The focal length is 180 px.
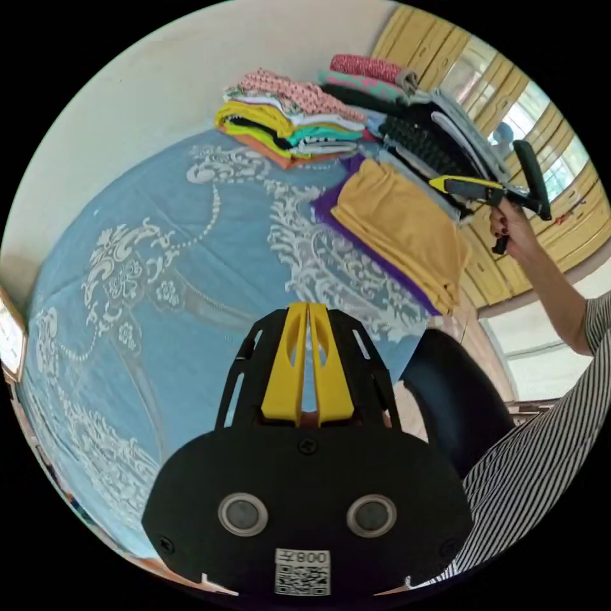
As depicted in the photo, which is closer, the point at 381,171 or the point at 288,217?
the point at 288,217

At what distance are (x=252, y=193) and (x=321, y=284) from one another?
1.104 ft

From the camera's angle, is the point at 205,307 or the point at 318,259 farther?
the point at 318,259

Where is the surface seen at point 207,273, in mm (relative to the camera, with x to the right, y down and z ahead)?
(-214, -80, 346)

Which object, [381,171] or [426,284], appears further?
[381,171]

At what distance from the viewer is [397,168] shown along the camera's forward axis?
590 millimetres

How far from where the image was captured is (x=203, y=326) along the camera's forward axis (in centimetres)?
31.5

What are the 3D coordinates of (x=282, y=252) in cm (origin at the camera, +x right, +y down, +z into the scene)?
(-5.4, -13.2, 39.2)

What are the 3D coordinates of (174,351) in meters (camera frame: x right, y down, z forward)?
(-0.259, 0.079, 0.289)

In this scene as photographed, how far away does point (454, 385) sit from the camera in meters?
0.327

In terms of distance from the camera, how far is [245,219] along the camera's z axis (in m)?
0.401

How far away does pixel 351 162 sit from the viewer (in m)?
0.512

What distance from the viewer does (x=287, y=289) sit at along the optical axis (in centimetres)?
36.8

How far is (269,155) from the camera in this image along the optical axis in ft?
1.544

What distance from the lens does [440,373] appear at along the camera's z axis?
1.166 feet

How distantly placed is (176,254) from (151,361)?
0.244 m

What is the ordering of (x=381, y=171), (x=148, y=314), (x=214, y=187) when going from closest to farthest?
(x=148, y=314) < (x=214, y=187) < (x=381, y=171)

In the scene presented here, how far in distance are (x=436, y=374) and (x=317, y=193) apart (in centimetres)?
59.8

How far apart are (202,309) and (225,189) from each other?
0.367 meters

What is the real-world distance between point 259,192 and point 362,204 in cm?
29.5

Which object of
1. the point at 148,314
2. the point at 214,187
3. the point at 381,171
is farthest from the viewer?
the point at 381,171

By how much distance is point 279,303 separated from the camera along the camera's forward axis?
1.166 ft

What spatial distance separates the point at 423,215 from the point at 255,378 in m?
0.696
